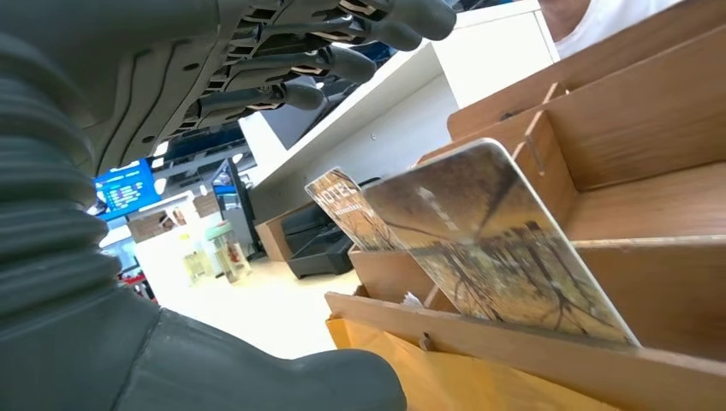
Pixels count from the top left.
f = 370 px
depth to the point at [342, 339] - 202 mm
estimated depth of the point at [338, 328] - 202 mm
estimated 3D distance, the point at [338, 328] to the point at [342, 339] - 7 mm
